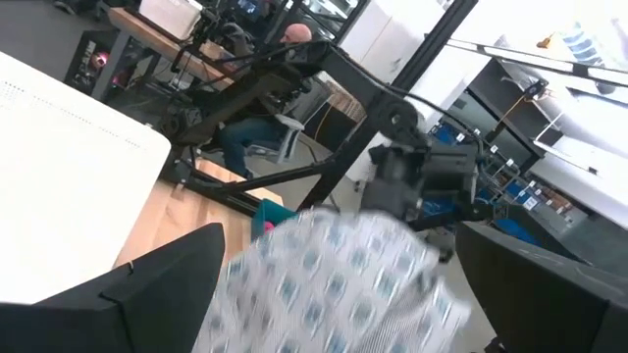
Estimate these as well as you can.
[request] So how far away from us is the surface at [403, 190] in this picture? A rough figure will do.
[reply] 40cm
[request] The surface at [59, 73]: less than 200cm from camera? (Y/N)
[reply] N
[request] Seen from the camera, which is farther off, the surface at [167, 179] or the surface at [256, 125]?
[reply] the surface at [256, 125]
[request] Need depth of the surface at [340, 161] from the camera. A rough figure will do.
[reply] 80cm
